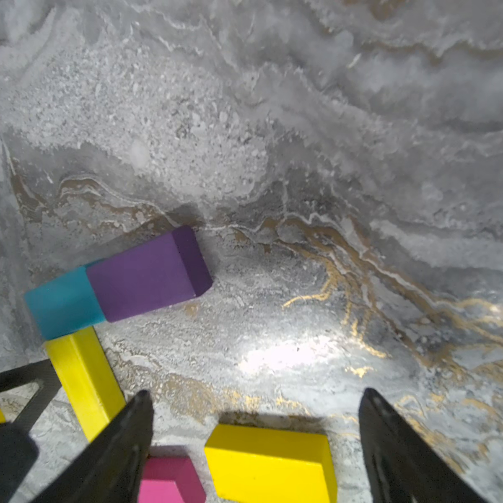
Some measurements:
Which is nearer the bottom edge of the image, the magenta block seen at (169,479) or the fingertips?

The magenta block seen at (169,479) is closer to the bottom edge than the fingertips.

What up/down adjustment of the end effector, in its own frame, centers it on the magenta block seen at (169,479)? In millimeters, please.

It's 98 mm down.

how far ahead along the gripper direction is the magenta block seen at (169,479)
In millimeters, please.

It's 27 mm.

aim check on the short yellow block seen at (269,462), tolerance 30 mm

No.

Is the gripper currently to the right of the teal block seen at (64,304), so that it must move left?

Yes.

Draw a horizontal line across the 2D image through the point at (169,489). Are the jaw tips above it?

Yes.

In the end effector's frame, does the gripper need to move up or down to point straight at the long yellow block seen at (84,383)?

Go down.

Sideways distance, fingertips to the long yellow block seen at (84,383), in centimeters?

10.6 cm left.

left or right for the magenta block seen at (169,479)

I'm going with left.

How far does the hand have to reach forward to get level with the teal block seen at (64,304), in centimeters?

6.3 cm more.

